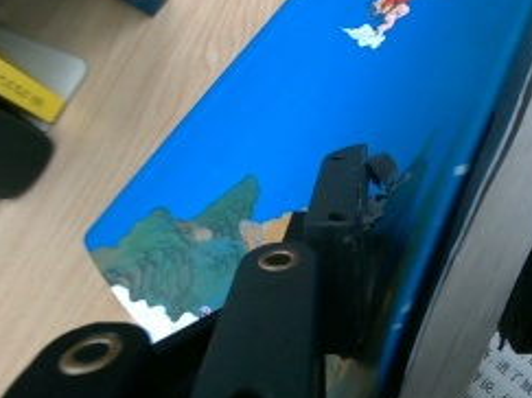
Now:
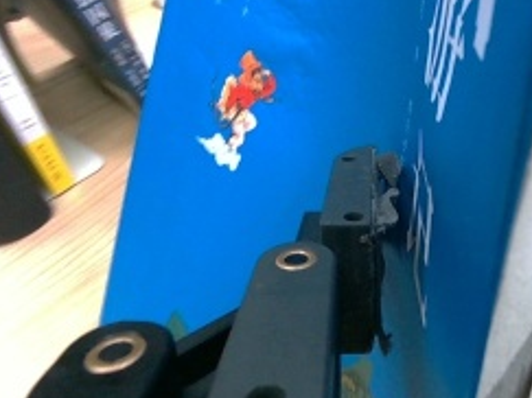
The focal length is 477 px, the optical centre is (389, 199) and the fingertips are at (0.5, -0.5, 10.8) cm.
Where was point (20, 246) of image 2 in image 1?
[39, 189]
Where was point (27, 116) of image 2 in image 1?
out of view
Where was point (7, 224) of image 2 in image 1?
[9, 176]
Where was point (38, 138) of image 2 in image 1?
out of view
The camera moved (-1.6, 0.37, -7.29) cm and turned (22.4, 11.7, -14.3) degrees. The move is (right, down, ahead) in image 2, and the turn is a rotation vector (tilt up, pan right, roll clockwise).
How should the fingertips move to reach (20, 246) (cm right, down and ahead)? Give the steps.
Match in image 1: (39, 189)
Lens distortion: small
Without the rotation = (39, 189) rotated by (-22.4, -11.7, 14.3) degrees = (-166, 274)
Parallax in x = -166 - 20 = -186 px
Pixels from centre = -166 - 389 = -555 px
Depth = (focal length * move right - pixels from centre * move ahead) / parallax = (477 * (-1.6) - (-555) * (-7.29)) / (-186) = (-763.2 - 4045.95) / (-186) = -4809.15 / (-186) = 25.9 cm
Right of the camera ~ -20.3 cm
Down from the camera ~ 2.6 cm
From the fingertips = (right, down, depth) - fingertips = (-20.3, 2.6, 25.9) - (0.5, -0.5, 10.8) = (-20.8, 3.1, 15.1) cm
Between the fingers? no
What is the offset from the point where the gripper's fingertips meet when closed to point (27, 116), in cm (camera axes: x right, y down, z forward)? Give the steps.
Match in image 1: out of view, so can't triangulate
Depth by eye ~ 25.0 cm
Right of the camera ~ -19.2 cm
Down from the camera ~ -4.4 cm
From the fingertips = (right, down, depth) - fingertips = (-19.2, -4.4, 25.0) - (0.5, -0.5, 10.8) = (-19.7, -3.9, 14.2) cm
Between the fingers? no
